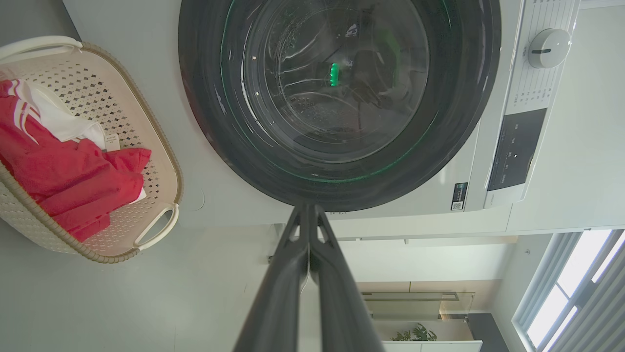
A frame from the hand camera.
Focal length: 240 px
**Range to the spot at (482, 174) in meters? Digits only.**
0.391

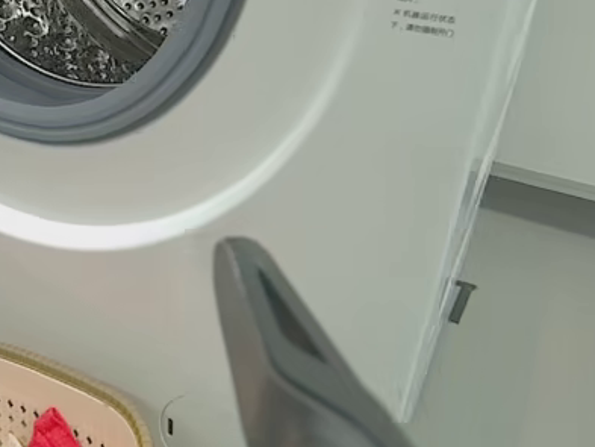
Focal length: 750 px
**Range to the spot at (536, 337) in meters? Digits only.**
0.878

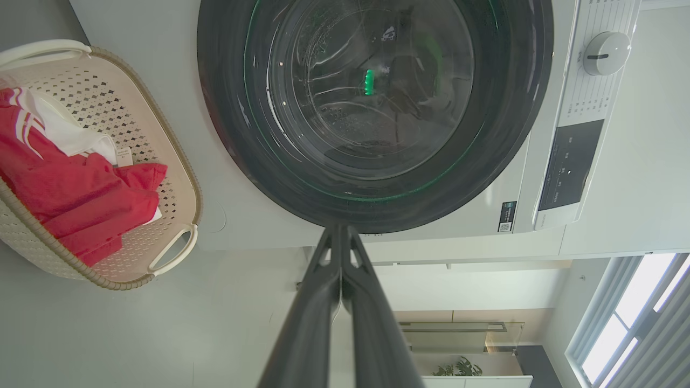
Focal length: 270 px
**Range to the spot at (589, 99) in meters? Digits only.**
0.316

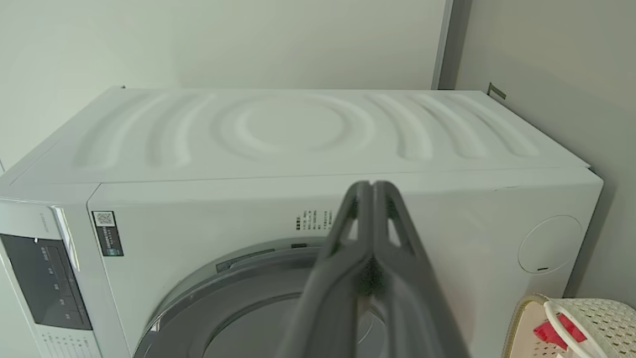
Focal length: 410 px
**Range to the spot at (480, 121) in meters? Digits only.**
0.636

